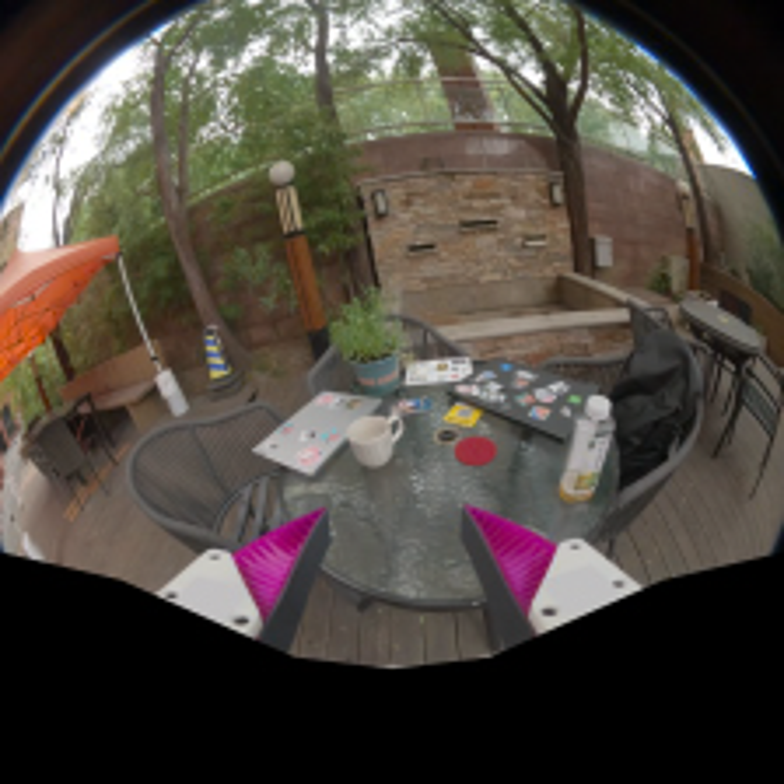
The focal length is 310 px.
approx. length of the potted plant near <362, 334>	10.7 in.
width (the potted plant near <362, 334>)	6.9 in.
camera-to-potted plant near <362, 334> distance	32.0 in.
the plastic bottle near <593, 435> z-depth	15.2 in.
